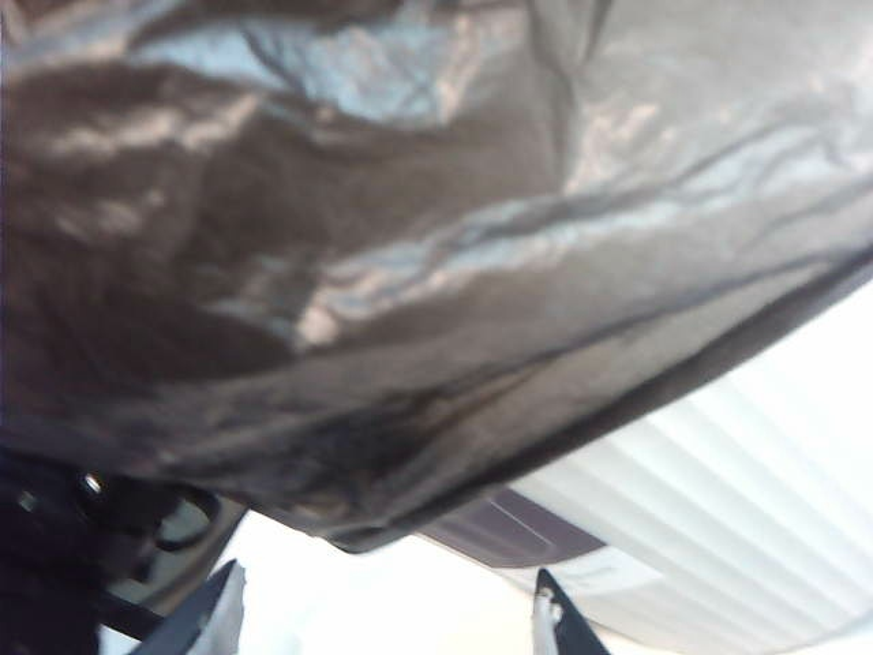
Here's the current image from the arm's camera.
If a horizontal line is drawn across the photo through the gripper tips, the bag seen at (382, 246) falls above it.
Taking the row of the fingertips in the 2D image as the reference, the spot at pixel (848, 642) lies below it.
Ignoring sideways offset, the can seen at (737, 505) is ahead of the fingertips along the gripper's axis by 0.05 metres.
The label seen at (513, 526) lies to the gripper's right.
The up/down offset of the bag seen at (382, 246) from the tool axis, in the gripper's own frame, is 0.05 metres up.
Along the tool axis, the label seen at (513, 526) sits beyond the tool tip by 0.04 metres.
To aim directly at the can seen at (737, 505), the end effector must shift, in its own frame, down.
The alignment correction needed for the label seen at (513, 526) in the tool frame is 0.02 metres to the right and 0.04 metres down.
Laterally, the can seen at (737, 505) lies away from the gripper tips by 0.08 metres to the right.
